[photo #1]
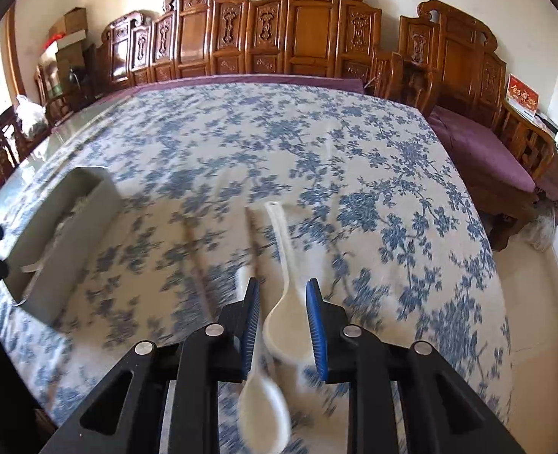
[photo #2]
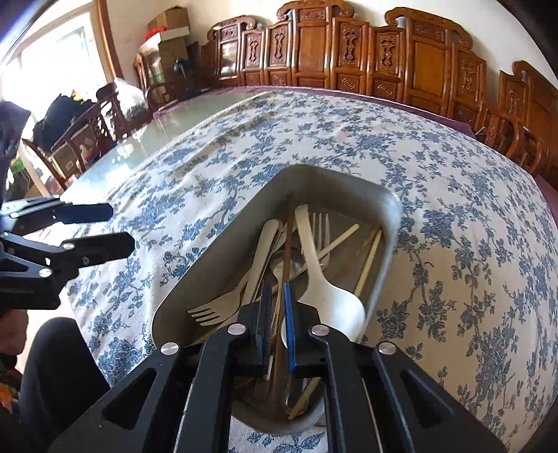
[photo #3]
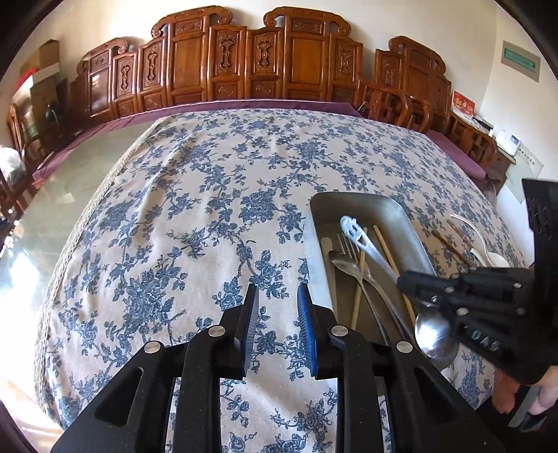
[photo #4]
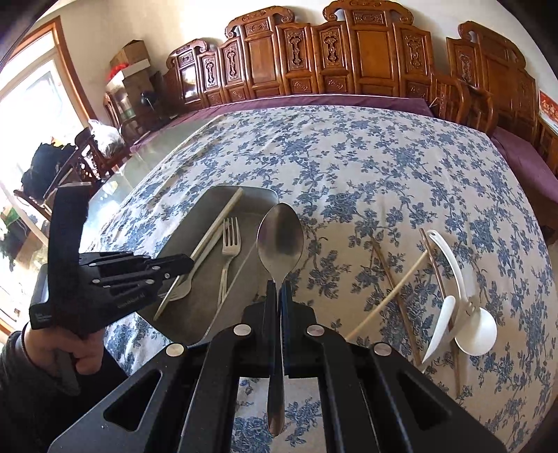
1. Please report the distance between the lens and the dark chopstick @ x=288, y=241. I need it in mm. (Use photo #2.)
Approximately 206 mm.
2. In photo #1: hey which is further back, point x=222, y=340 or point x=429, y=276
Point x=429, y=276.
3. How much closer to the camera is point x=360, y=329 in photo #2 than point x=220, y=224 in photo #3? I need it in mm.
155 mm.
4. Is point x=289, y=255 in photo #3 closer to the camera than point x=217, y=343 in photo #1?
No.
